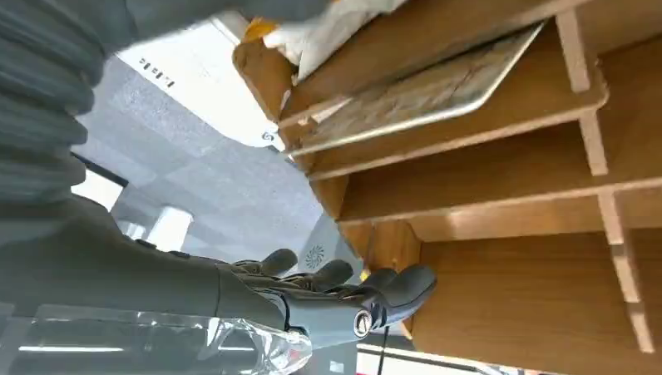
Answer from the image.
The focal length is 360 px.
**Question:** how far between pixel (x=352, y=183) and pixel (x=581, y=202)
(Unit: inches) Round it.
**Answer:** 4

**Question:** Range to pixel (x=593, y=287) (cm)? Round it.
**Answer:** 14

